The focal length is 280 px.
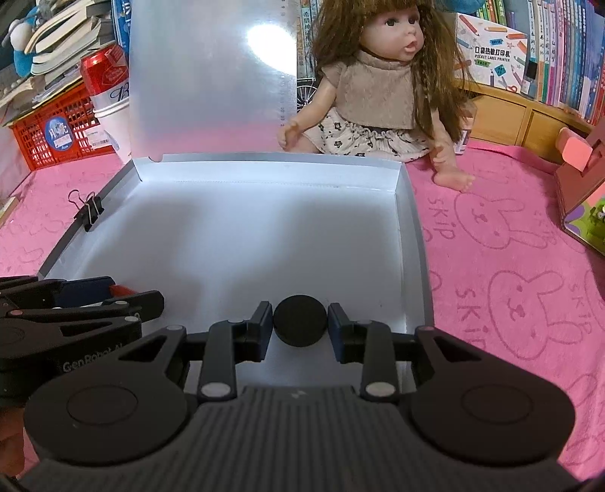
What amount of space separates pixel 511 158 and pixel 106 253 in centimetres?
50.9

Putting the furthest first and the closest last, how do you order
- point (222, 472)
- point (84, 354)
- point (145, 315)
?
point (145, 315)
point (84, 354)
point (222, 472)

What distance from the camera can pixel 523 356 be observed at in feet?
0.451

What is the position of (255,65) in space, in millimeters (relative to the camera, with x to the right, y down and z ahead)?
(-52, -207, 283)

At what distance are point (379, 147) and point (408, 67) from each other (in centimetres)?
10.1

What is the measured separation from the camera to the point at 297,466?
36 mm

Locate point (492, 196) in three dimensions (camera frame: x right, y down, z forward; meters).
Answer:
(0.211, -0.048, 0.252)

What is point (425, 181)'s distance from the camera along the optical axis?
0.887ft

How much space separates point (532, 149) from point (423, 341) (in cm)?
42.4

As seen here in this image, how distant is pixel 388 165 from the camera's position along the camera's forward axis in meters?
0.239

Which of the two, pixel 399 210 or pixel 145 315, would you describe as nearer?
pixel 145 315

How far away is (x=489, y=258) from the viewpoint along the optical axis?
198 millimetres

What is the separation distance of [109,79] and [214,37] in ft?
0.475

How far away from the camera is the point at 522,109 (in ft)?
0.898

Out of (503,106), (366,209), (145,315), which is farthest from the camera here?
(503,106)

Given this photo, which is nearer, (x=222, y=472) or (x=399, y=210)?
(x=222, y=472)

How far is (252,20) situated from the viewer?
25.7 cm

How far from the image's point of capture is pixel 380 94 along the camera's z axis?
256 millimetres

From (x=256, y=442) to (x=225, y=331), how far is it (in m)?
0.047

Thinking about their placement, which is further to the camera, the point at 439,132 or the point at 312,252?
the point at 439,132

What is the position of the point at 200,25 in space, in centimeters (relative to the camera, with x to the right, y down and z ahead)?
(-12.4, -27.0, 26.0)

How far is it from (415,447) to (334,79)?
12.30 inches

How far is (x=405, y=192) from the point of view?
0.718ft
